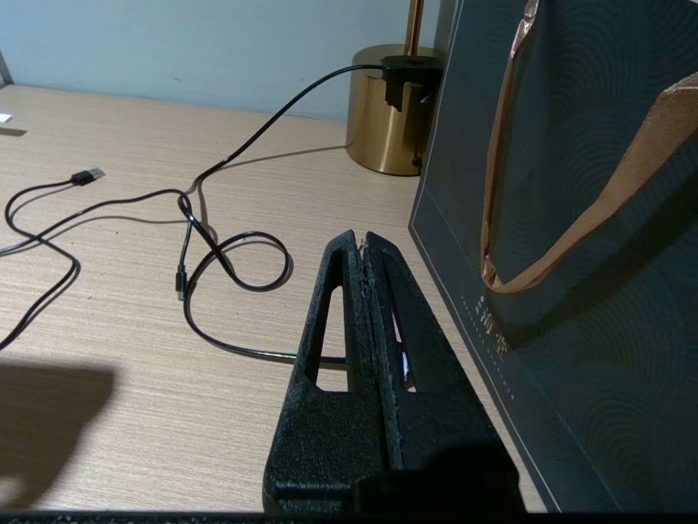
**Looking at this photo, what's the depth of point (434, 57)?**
48.0 cm from the camera.

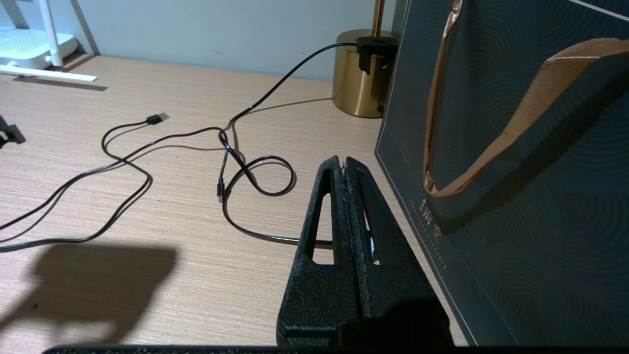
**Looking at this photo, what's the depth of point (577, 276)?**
17.0 cm from the camera.

